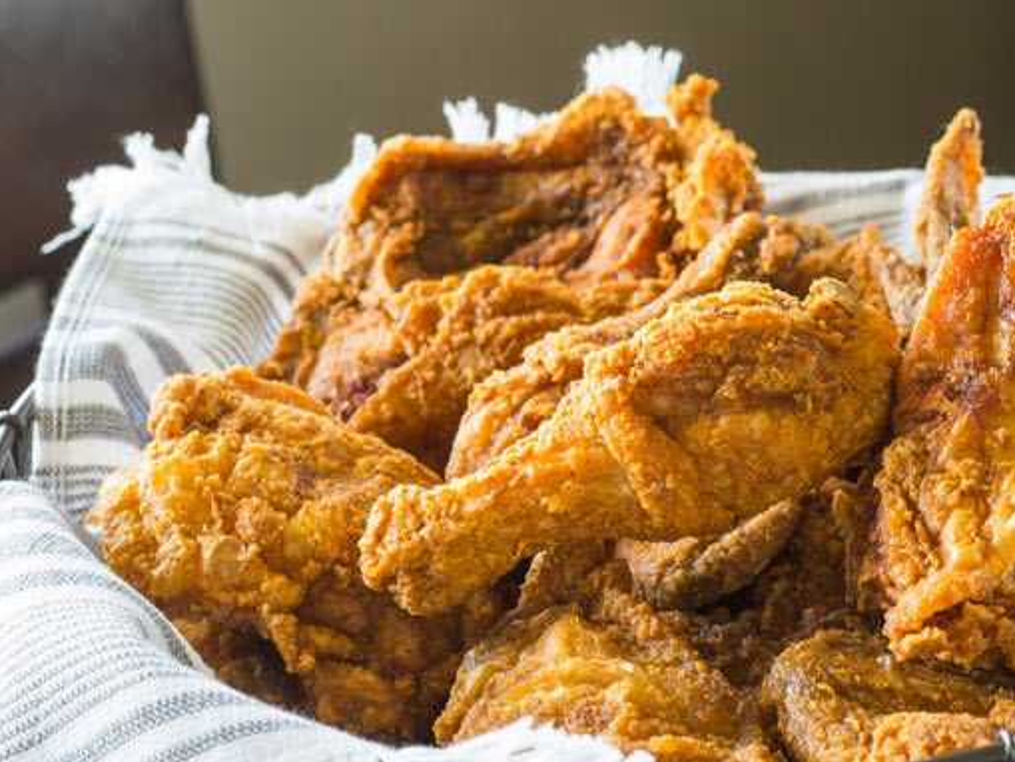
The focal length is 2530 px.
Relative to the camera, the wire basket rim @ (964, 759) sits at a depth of 46.8cm.
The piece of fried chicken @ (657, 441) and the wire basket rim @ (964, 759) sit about 11.1cm from each other.
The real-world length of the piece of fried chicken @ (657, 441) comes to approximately 12.4cm.
